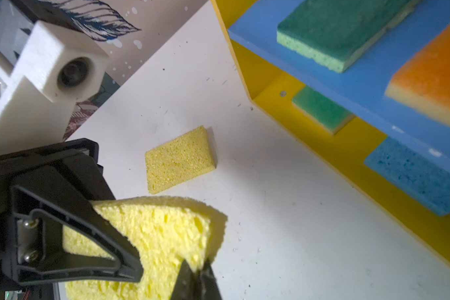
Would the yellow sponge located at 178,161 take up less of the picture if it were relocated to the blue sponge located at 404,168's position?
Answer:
No
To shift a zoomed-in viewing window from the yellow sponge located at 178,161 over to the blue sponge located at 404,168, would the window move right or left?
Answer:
Right
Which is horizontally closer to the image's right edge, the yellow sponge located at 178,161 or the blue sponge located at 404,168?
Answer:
The blue sponge
